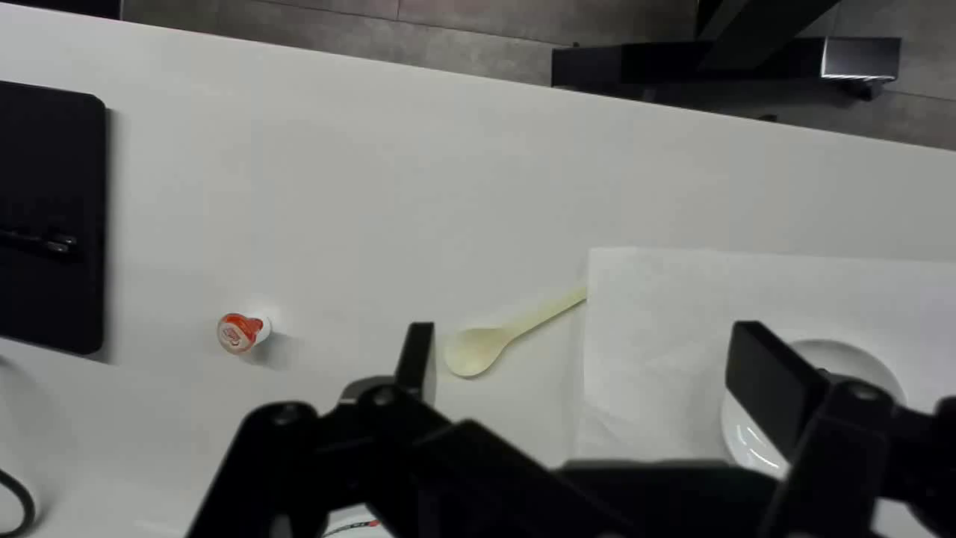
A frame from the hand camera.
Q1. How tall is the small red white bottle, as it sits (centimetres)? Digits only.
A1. 3.2

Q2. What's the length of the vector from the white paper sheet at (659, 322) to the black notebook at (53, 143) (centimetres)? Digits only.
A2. 52.3

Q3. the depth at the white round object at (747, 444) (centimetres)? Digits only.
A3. 40.3

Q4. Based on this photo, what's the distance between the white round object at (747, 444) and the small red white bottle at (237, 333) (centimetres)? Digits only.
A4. 40.4

